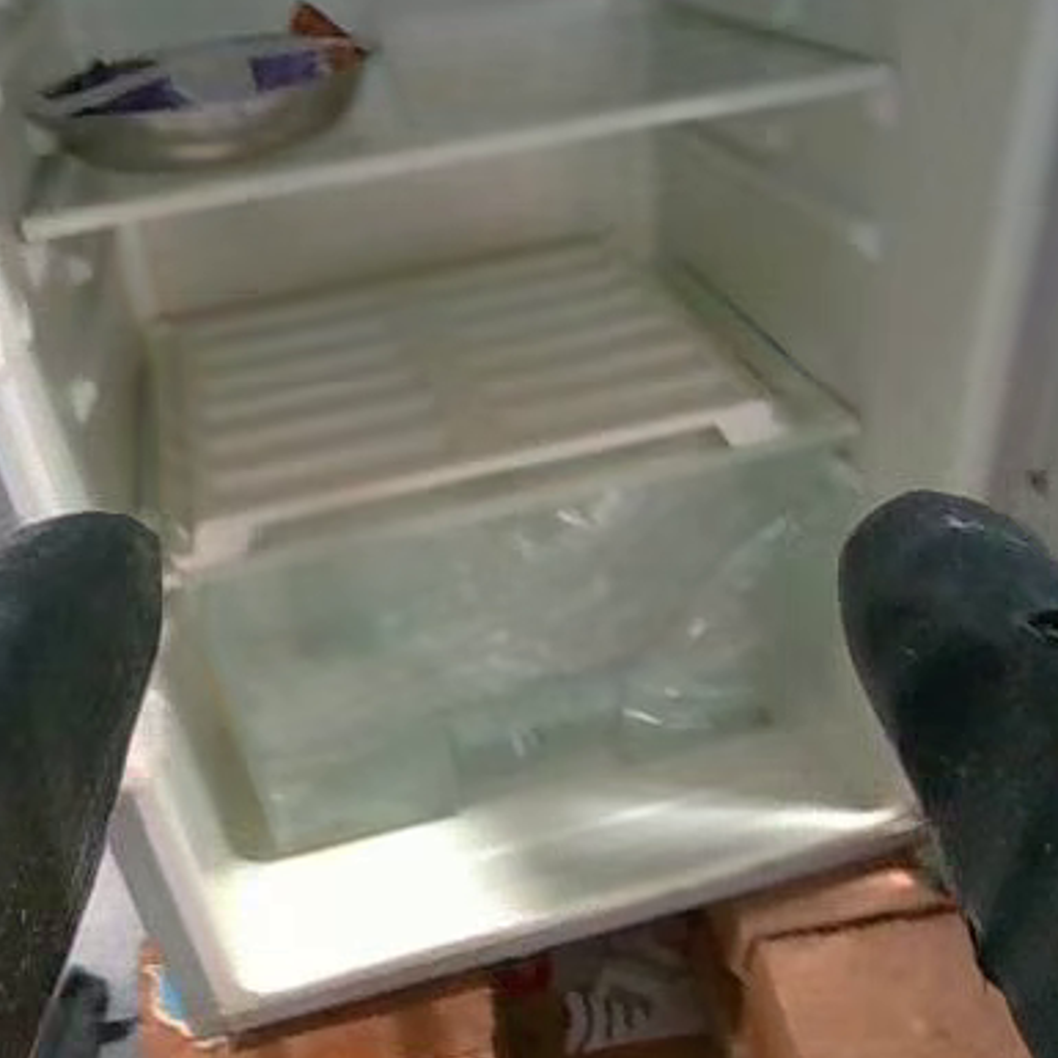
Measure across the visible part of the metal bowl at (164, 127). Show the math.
True size ~ 12.4 cm
Edge pixels: (59, 140), (345, 107)
Size in the image = sqrt((345 - 59)**2 + (140 - 107)**2) = 288 px
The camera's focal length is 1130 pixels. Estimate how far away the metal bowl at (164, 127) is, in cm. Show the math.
Distance from the camera = focal length * true size / size in the image = 1130 * 12.4 / 288 = 48.7 cm
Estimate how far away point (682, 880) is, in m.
0.644
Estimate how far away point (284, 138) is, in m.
0.483
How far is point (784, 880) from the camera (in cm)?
67.6
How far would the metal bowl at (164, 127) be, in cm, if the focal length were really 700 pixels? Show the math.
Distance from the camera = focal length * true size / size in the image = 700 * 12.4 / 288 = 30.1 cm
